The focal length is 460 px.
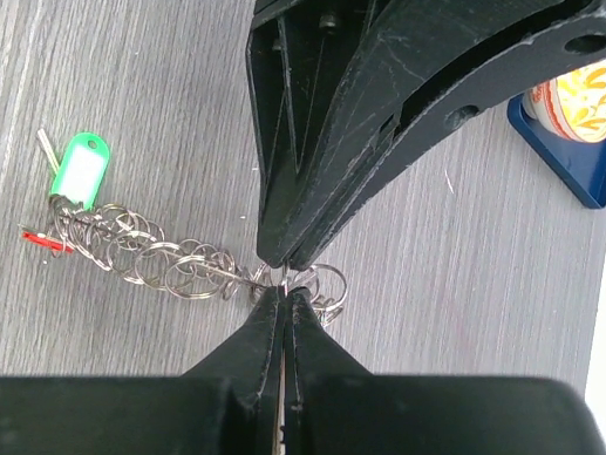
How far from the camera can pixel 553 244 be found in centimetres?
53.3

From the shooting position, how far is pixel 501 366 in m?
0.48

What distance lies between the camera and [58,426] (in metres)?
0.03

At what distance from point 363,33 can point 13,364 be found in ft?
0.81

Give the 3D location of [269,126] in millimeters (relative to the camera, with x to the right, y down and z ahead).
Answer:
(-12, -35, 160)

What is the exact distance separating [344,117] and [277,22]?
4.3 cm

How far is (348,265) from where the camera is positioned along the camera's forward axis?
0.37 metres

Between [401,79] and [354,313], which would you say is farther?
[354,313]

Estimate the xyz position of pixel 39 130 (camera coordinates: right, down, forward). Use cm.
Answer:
(-14.2, -5.2, 24.5)

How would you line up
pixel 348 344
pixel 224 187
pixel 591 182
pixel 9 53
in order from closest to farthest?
pixel 9 53 → pixel 224 187 → pixel 348 344 → pixel 591 182

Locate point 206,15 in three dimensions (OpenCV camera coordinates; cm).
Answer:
(-6.2, -13.5, 29.6)

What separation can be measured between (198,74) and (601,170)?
52.2cm

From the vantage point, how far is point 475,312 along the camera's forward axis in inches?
17.97

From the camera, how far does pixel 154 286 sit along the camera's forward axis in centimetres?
27.9

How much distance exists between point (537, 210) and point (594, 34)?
0.47 meters

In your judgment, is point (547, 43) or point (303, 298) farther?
point (303, 298)

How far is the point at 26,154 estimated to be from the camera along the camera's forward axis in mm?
242

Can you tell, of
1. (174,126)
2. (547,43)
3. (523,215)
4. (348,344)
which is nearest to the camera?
(547,43)

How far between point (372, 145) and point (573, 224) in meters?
0.53

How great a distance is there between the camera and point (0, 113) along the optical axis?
0.771 ft

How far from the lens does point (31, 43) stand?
0.24m

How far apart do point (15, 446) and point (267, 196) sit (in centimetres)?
13.4

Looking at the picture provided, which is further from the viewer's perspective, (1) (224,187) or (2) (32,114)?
(1) (224,187)
